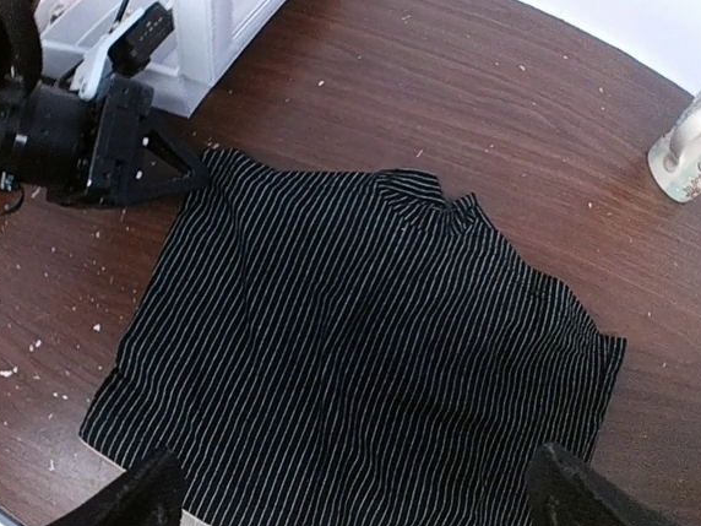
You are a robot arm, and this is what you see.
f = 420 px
Query: Find the distance between the spot at pixel <644, 480> and the camera. (Unit: cm)
Result: 24.4 centimetres.
Query: Can you tell how far the spot at pixel <326, 209> is from the camera in cm?
Result: 28.3 centimetres.
Query: From the camera's point of view, is the spot at pixel <287, 41> or the spot at pixel <370, 377> farther away?
Result: The spot at pixel <287, 41>.
Query: what is distance of the spot at pixel <456, 432> to the camera
(Unit: cm)
Result: 24.5 centimetres.
Query: what's the real distance the spot at pixel <456, 432> to the spot at pixel <326, 209>
(Unit: cm)
Result: 17.1 centimetres.
Query: What distance separates the spot at pixel <425, 270> from the camera in cm?
Result: 28.1 centimetres.
Query: How far off is the spot at pixel <189, 347> from whoever took this picture in cm?
Result: 24.6 centimetres.
